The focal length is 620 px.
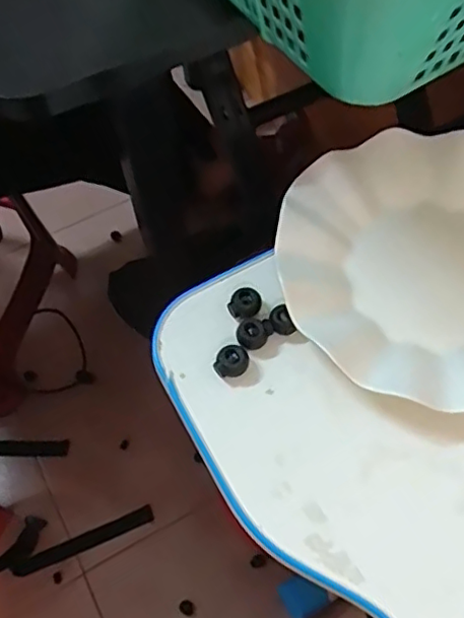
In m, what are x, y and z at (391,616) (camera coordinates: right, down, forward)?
(0.076, 0.146, 0.284)

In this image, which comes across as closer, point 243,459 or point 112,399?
point 243,459

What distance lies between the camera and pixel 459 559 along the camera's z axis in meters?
0.293

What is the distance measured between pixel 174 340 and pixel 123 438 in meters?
0.689

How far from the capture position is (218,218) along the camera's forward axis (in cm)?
60.4

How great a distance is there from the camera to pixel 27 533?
943mm

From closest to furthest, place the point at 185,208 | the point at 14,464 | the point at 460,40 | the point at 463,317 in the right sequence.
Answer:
the point at 460,40 → the point at 463,317 → the point at 185,208 → the point at 14,464

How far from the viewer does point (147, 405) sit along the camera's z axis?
101.6 centimetres

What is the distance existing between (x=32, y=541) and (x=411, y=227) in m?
0.799

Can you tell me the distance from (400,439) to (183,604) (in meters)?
0.676

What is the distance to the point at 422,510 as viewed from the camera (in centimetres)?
30.6

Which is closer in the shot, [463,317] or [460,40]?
[460,40]

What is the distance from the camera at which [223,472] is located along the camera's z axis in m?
0.325

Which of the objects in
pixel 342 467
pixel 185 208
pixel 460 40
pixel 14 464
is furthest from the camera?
pixel 14 464

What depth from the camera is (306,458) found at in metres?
0.320

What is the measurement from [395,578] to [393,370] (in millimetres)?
105

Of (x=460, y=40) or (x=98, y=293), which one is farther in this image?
(x=98, y=293)

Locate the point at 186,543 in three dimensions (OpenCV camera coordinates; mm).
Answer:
(-69, 356, 920)

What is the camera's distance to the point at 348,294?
1.187 feet

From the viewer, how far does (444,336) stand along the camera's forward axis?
0.350 meters

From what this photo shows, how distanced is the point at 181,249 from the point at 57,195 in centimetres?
61.3

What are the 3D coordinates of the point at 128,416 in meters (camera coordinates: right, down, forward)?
(-0.170, 0.178, 1.013)

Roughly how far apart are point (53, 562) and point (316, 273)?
753mm
